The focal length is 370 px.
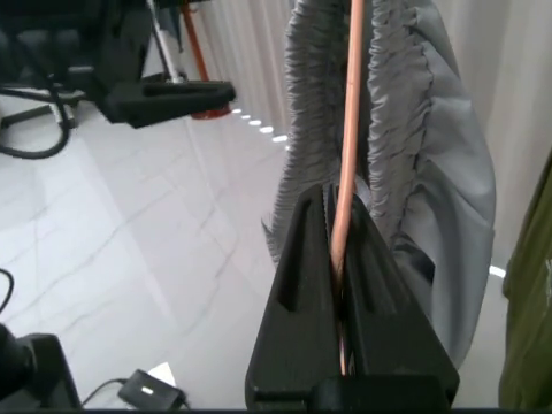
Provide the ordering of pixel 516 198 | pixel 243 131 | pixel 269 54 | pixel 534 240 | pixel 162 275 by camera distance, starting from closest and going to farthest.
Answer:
pixel 534 240 < pixel 516 198 < pixel 162 275 < pixel 269 54 < pixel 243 131

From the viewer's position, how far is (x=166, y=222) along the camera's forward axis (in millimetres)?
2068

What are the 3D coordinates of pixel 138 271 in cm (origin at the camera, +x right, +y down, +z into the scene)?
(-64.7, 30.6, 178.1)

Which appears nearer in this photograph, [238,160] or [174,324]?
[174,324]

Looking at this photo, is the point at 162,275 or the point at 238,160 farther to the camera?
the point at 238,160

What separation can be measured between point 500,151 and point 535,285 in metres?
0.809

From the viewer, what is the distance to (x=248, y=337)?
1.380m

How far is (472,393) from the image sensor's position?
107.5 cm

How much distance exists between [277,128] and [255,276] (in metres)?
1.270

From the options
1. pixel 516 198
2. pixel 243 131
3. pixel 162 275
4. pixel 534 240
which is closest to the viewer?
pixel 534 240

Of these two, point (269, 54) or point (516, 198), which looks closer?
point (516, 198)

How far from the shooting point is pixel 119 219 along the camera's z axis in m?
2.166

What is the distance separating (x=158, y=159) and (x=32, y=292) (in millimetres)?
1249

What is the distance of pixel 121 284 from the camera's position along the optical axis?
67.89 inches

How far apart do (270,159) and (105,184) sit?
111.9cm

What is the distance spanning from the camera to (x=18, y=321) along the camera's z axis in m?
1.635

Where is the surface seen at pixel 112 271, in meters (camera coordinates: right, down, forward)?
(-0.779, 0.309, 1.800)

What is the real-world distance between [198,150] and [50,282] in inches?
51.88

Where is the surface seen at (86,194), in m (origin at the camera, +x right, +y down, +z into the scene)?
(-1.219, -0.078, 2.445)

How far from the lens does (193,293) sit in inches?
63.35

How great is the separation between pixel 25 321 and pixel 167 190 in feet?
3.321

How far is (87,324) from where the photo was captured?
1.562m

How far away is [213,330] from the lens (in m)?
1.440
